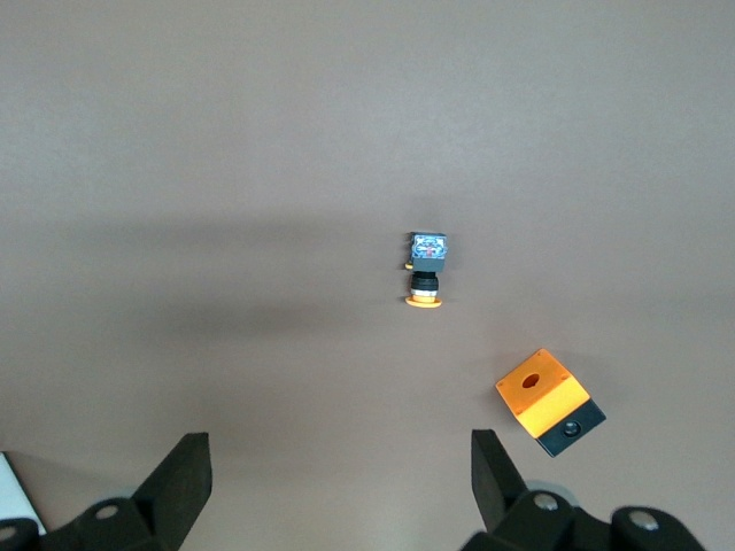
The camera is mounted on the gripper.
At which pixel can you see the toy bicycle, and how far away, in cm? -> not in this picture
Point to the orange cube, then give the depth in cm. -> (548,401), 44.8 centimetres
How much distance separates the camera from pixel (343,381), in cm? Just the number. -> 51.6
